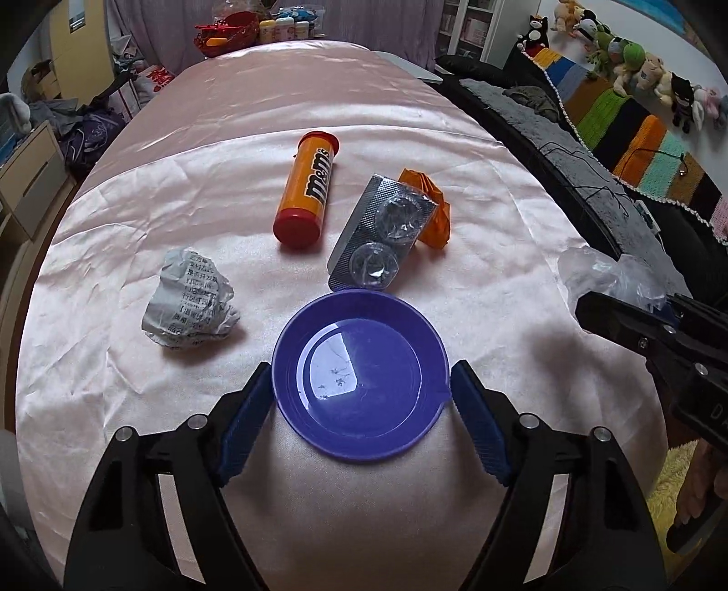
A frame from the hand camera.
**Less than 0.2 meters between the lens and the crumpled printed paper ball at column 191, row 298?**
yes

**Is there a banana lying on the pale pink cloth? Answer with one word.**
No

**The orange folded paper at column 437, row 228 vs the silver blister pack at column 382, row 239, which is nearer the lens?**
silver blister pack

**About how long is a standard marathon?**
About 42 kilometers (26 miles)

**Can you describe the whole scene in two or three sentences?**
A surface covered in shiny pale pink cloth fills most of the view, holding a purple dish, an orange tube, a blister pack and crumpled wrappers. Behind it are a red basket and some containers, with curtains at the back of the room. On the right, a second gripper holds something clear and crinkly, near a seat with a colorful striped blanket and a row of stuffed toys.

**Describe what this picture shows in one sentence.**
A gripper's two dark jaws are on either side of a round purple dish on a shiny pale pink cloth, with a candy tube and some bits of packaging nearby.

